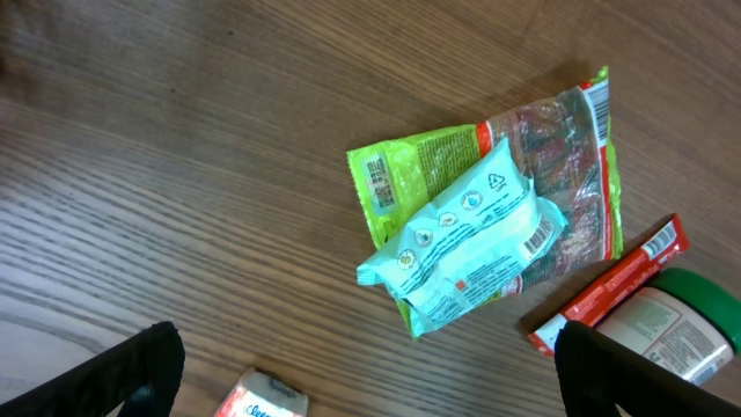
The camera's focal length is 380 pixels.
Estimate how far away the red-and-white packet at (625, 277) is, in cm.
30.8
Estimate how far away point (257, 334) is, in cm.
26.2
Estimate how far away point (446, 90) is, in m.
0.240
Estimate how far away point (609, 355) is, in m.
0.076
